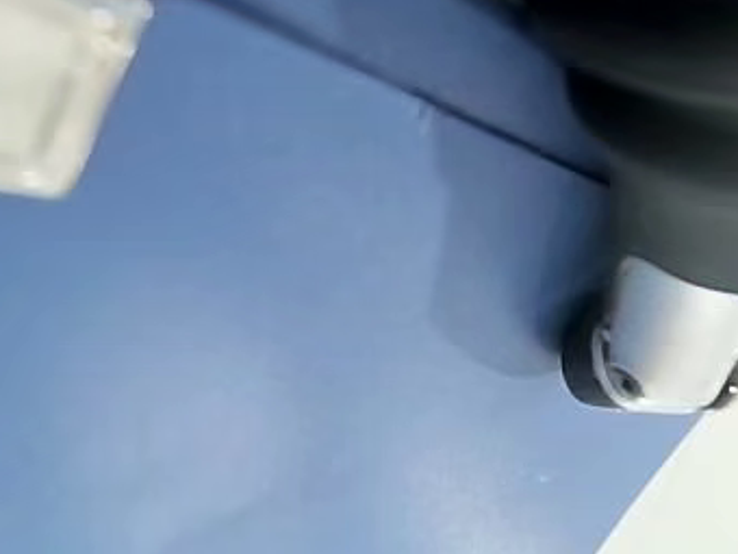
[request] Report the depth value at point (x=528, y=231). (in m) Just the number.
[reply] 0.077
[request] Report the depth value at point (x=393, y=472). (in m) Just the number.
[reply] 0.086
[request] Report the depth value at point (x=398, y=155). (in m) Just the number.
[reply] 0.064
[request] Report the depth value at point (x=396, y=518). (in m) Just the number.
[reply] 0.091
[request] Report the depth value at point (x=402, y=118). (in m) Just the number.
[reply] 0.062
